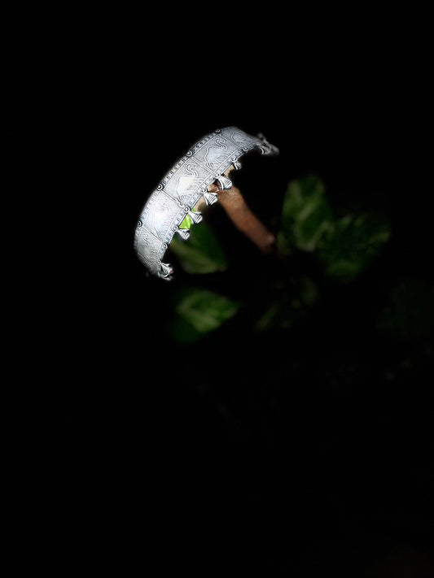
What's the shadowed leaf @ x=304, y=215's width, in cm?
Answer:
2.7 cm.
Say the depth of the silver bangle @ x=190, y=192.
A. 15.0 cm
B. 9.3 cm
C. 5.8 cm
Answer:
A.
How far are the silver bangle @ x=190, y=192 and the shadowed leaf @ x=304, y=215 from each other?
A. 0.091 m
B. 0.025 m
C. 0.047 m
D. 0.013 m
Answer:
A.
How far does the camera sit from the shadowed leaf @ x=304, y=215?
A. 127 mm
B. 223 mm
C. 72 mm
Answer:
B.
